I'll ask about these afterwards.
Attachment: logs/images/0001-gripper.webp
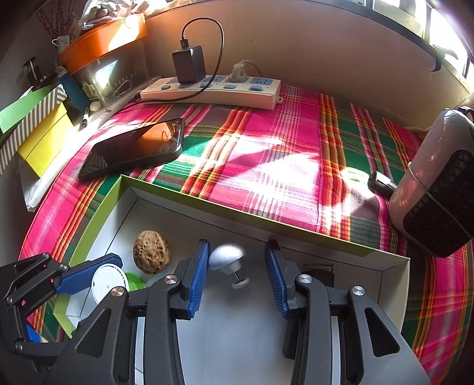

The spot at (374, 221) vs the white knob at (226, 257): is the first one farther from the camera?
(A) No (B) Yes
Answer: (B) Yes
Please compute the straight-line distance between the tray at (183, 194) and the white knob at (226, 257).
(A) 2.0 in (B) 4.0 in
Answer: (A) 2.0 in
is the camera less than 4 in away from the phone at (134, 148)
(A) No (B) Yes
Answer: (A) No
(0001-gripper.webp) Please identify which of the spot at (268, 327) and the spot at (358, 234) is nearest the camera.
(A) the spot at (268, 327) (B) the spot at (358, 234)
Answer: (A) the spot at (268, 327)
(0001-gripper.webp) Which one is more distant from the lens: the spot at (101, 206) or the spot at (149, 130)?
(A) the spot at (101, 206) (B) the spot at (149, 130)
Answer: (B) the spot at (149, 130)
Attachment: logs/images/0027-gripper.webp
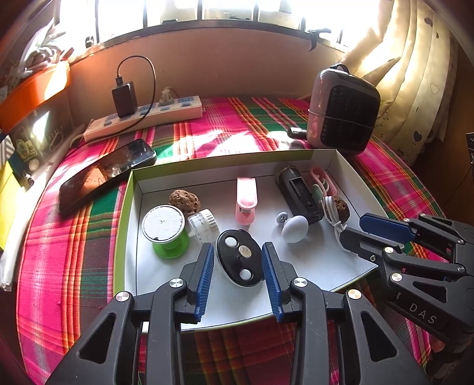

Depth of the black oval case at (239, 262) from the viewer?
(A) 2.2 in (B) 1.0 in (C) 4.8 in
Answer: (C) 4.8 in
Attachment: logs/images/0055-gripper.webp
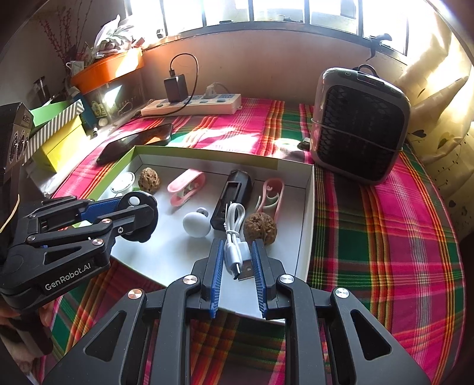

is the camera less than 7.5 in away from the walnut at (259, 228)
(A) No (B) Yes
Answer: (B) Yes
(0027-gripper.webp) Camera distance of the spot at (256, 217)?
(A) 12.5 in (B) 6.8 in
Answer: (B) 6.8 in
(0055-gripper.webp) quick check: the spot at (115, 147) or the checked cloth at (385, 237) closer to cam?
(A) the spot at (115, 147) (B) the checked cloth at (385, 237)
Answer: (B) the checked cloth at (385, 237)
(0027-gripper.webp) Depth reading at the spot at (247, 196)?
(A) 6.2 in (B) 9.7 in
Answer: (A) 6.2 in
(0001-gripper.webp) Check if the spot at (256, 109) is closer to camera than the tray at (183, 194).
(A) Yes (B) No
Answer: (B) No
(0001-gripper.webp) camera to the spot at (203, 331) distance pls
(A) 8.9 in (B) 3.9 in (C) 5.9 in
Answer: (B) 3.9 in
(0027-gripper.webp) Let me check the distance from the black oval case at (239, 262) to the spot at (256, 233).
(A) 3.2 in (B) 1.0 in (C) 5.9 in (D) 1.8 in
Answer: (D) 1.8 in
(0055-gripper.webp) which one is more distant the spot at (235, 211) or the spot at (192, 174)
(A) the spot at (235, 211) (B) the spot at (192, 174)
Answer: (B) the spot at (192, 174)
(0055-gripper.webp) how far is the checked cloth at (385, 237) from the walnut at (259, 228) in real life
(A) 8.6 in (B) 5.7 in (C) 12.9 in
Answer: (B) 5.7 in
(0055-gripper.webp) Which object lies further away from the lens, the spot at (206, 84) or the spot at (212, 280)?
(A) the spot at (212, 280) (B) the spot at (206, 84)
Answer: (B) the spot at (206, 84)
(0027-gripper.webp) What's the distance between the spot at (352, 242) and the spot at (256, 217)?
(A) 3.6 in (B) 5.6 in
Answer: (A) 3.6 in
